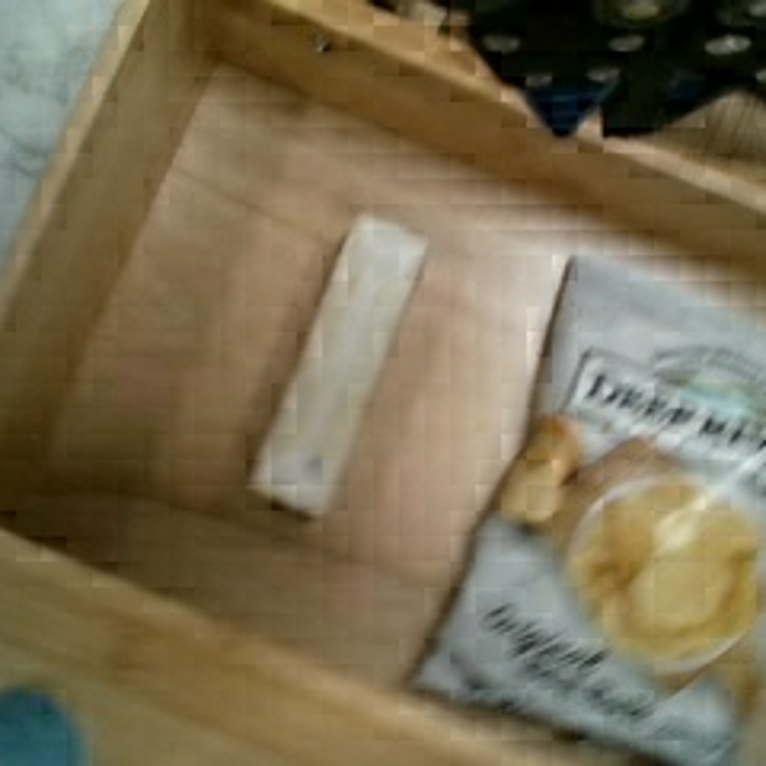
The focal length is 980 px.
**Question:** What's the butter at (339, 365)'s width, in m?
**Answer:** About 0.030 m, judging by the image.

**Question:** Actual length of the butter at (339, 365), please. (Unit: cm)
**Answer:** Probably 11.7 cm.

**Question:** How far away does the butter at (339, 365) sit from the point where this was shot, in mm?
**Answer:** It's about 378 mm away.

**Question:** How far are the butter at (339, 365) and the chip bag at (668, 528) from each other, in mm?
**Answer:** That's roughly 137 mm.

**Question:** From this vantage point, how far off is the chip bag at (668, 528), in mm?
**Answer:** Somewhere near 361 mm.

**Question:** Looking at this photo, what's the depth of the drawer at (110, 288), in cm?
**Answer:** Somewhere near 40.9 cm.

